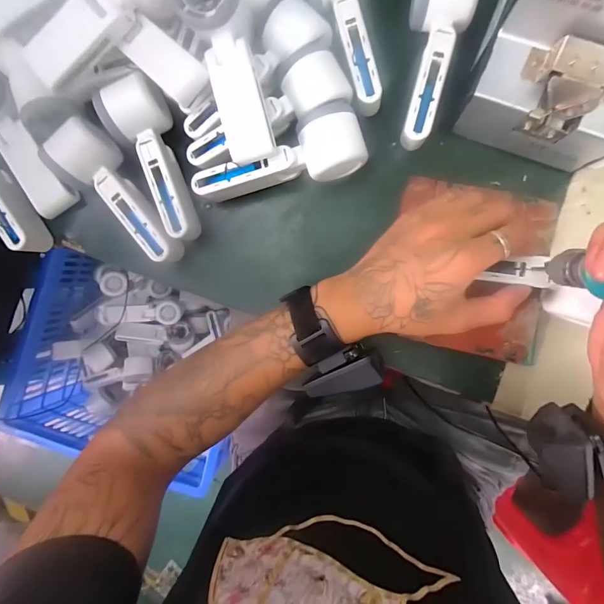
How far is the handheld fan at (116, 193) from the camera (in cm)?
36.4
